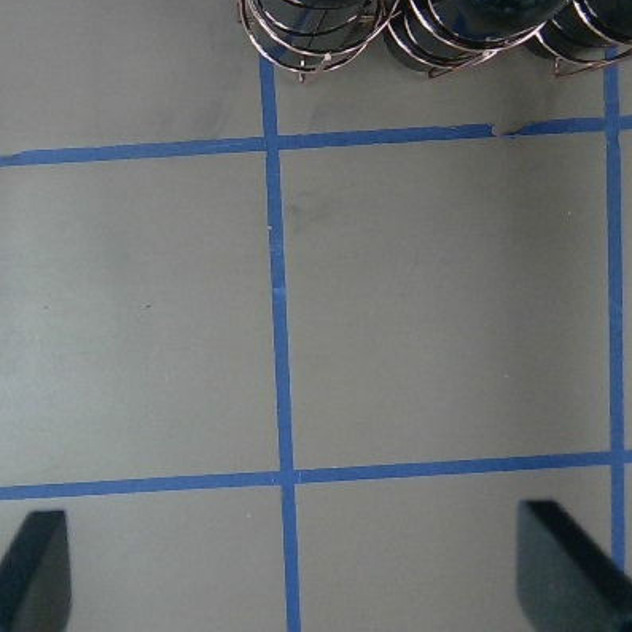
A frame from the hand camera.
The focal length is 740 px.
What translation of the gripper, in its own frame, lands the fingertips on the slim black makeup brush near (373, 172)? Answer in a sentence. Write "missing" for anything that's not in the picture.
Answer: missing
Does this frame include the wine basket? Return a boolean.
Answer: True
